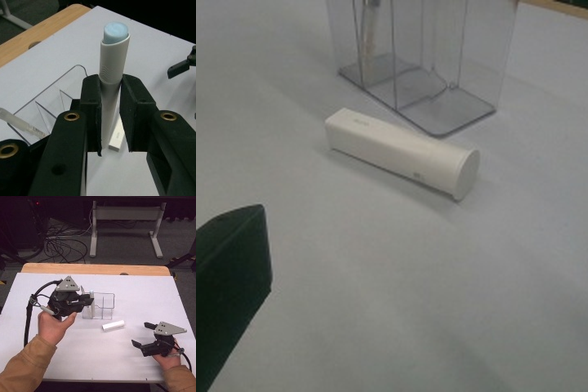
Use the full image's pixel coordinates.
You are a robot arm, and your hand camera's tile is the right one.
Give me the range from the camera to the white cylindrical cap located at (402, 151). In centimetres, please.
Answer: 18.2 cm
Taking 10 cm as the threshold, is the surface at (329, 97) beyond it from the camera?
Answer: yes
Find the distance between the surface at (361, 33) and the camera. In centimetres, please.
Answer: 23.3 cm
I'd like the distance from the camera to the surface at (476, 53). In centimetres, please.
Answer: 19.8 cm
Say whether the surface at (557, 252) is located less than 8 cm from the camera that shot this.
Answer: no
